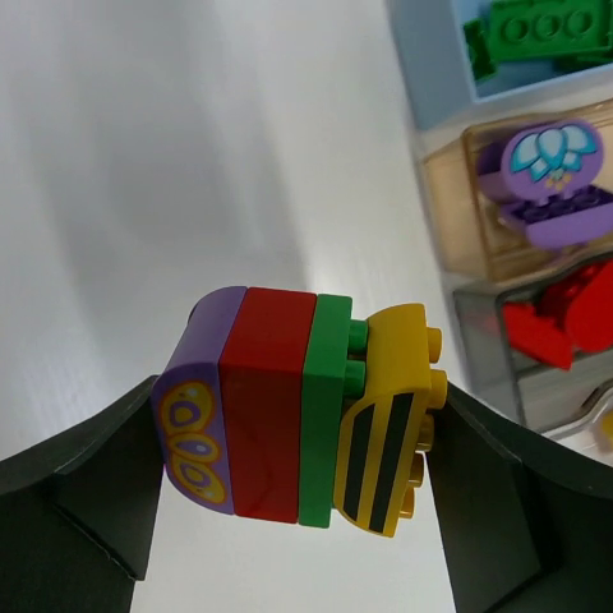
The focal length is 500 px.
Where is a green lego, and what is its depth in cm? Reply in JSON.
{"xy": [331, 377], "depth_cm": 11.1}
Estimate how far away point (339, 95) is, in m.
0.291
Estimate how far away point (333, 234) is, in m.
0.301
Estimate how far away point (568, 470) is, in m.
0.077
